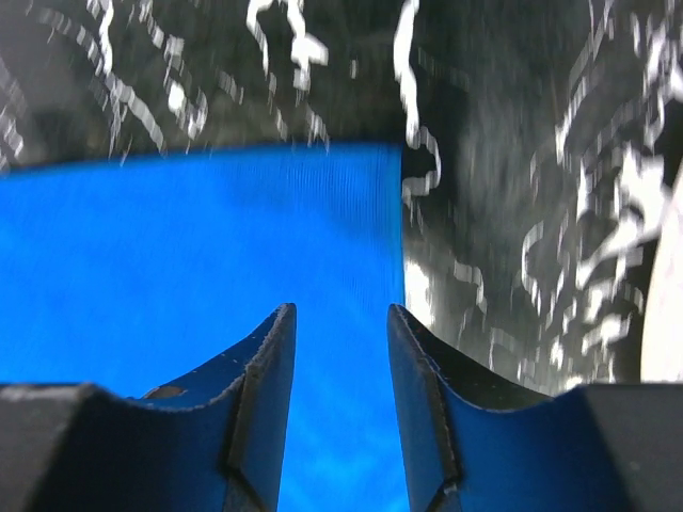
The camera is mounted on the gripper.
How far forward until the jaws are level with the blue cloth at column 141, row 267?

4.6 centimeters

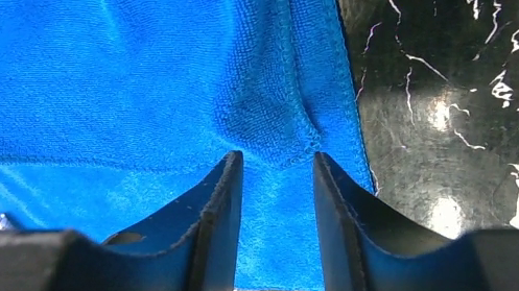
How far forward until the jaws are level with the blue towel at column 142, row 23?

5.9 centimeters

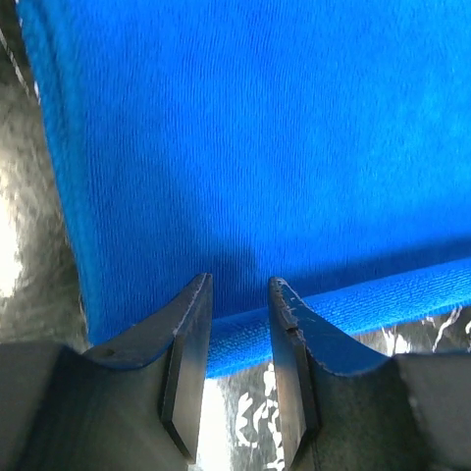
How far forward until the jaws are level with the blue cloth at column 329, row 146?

5.4 centimeters

